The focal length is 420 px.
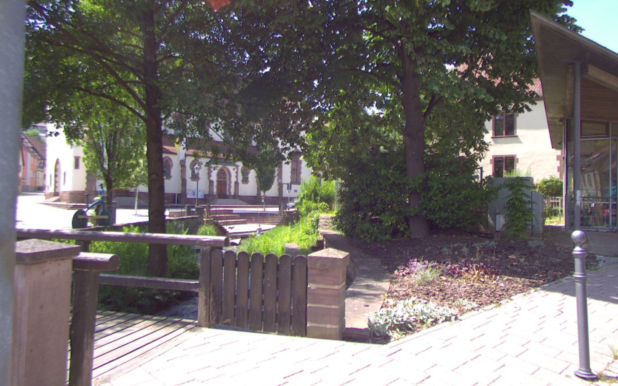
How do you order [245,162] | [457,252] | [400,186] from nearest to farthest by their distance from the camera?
[457,252], [400,186], [245,162]

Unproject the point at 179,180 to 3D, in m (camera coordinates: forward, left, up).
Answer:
(55.92, 17.13, 1.63)

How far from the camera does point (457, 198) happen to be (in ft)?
34.5

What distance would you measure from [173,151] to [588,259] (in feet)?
175

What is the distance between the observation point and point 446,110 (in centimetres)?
1388

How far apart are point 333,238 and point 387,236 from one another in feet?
7.85

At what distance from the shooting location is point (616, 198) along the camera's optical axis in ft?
43.4

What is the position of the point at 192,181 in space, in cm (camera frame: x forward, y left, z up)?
(5758, 1578, 146)

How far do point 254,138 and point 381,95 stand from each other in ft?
16.5

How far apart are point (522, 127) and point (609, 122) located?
58.5 feet

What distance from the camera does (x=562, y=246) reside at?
8.96 metres

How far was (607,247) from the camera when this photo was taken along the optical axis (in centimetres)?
921

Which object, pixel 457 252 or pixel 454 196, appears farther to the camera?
pixel 454 196

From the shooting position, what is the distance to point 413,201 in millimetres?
11352

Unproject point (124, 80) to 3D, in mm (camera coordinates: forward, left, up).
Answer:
(13426, 5873, 3436)

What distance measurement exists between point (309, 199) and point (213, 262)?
538 cm

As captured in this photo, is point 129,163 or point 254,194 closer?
point 129,163

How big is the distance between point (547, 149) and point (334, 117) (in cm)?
2154

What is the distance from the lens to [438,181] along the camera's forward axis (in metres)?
10.7

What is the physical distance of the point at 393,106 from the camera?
1610 centimetres

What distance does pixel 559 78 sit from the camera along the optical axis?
11011 mm

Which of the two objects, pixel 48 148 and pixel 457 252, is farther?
pixel 48 148

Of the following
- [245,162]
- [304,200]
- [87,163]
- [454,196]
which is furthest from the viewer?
[87,163]
